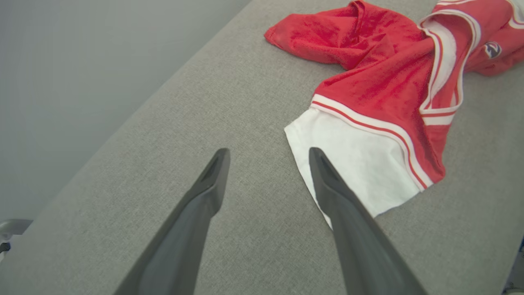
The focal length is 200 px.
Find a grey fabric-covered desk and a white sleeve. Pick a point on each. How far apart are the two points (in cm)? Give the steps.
Grey fabric-covered desk: at (163, 135), depth ≈ 27.6 cm
White sleeve: at (352, 164), depth ≈ 21.1 cm
Gap in the image plane ≈ 23.4 cm
Depth gap = 27.6 - 21.1 = 6.5 cm
Distance = √(gap in the image plane² + depth gap²) = √(23.4² + 6.5²) = 24.3 cm
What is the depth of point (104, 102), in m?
0.452
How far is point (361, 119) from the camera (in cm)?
22.1
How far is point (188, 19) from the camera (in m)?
0.483
